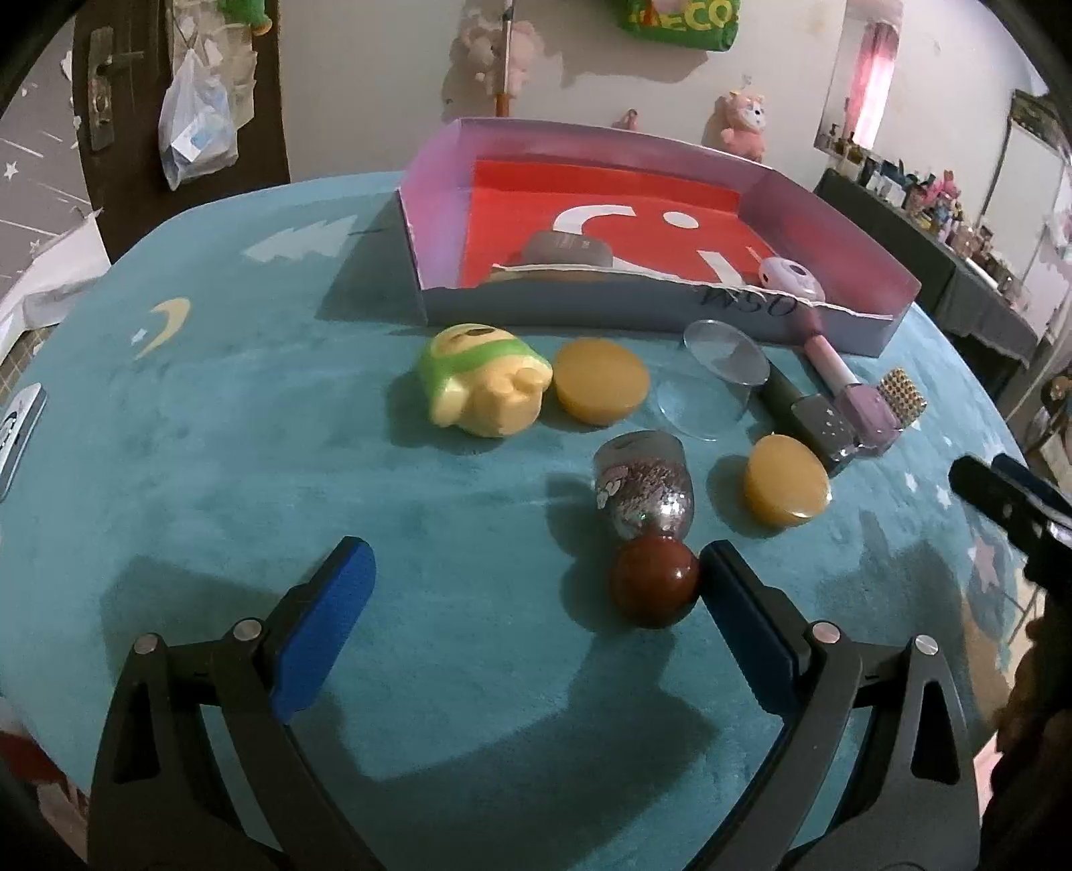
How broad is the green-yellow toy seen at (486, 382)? roughly 0.044 metres
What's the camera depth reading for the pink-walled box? roughly 0.315 metres
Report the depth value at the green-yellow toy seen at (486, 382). roughly 0.127 metres
